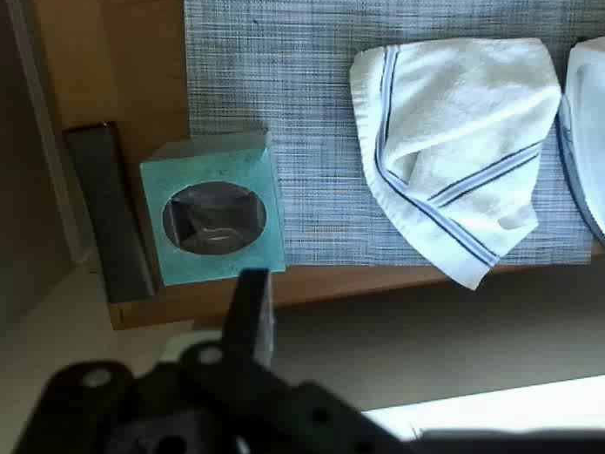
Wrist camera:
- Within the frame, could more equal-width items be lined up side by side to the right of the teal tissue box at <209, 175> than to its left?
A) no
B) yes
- B
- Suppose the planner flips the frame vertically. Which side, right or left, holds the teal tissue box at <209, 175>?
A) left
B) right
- A
